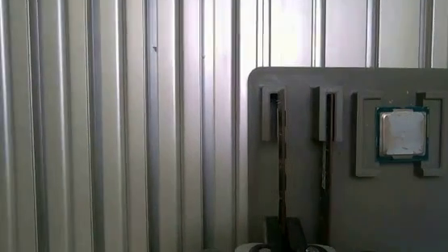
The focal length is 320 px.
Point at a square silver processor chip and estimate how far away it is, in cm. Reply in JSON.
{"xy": [402, 136], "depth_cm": 21.3}
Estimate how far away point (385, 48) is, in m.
0.228
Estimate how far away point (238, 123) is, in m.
0.228
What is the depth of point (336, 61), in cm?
22.7
